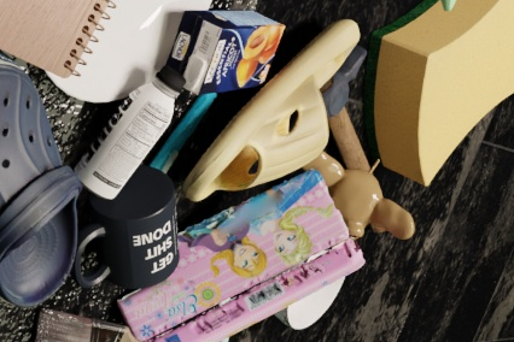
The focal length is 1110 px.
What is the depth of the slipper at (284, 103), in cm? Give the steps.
Opposite edges: (185, 198), (358, 26)
True span across the line of sight: about 23.0 cm
Apparent span = sqrt((358 - 185)^2 + (198 - 26)^2) = 244 px
Distance = focal length * true span / apparent span = 1110 * 23.0 / 244 = 104.6 cm
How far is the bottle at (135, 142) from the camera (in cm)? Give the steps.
Opposite edges: (175, 72), (88, 191)
True span across the line of sight: about 11.9 cm
Apparent span = sqrt((175 - 88)^2 + (191 - 72)^2) = 147 px
Distance = focal length * true span / apparent span = 1110 * 11.9 / 147 = 89.9 cm
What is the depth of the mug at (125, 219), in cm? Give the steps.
Opposite edges: (141, 165), (141, 288)
True span across the line of sight: about 10.3 cm
Apparent span = 288 - 165 = 123 px
Distance = focal length * true span / apparent span = 1110 * 10.3 / 123 = 93.0 cm
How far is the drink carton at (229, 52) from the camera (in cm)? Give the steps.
Opposite edges: (168, 53), (277, 52)
True span across the line of sight: about 9.3 cm
Apparent span = sqrt((277 - 168)^2 + (53 - 52)^2) = 109 px
Distance = focal length * true span / apparent span = 1110 * 9.3 / 109 = 94.7 cm
